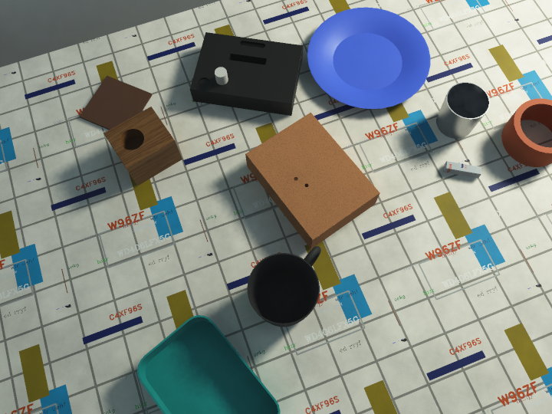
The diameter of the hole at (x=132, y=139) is 1.4 in.
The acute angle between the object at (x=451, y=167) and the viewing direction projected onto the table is 77 deg.
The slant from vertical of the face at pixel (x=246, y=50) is 89 deg.
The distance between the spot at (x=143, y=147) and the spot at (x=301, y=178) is 9.4 in.
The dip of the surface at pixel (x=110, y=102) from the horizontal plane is 0 deg.
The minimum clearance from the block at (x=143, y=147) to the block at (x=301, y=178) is 4.1 in.
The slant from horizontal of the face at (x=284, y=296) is 0 deg.
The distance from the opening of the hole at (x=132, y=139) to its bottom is 1.2 in.
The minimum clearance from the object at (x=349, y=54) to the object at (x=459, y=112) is 1.8 in.
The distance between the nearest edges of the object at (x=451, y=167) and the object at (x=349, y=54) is 4.7 in.
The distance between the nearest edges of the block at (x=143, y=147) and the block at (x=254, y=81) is 2.8 in.
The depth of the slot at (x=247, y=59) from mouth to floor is 0.7 in.
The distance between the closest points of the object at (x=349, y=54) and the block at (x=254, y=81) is 0.3 in.
